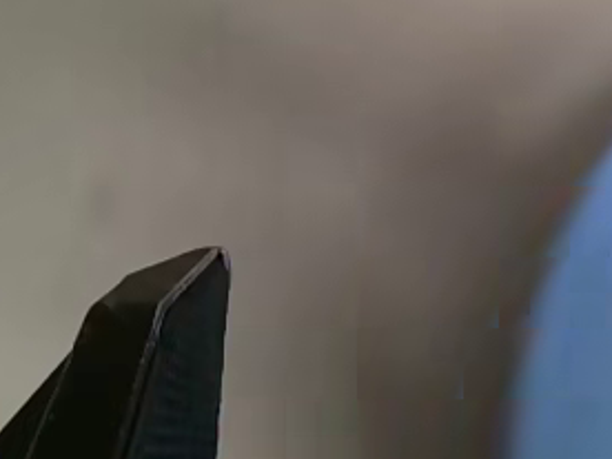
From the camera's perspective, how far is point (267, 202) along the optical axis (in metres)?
0.17

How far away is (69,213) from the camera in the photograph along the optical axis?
0.16m

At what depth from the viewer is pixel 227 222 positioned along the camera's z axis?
0.16 metres

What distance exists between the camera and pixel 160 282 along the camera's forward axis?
0.08 metres

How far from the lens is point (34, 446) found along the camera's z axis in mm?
67

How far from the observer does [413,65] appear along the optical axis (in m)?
0.18

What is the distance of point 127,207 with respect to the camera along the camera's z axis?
16.2 centimetres
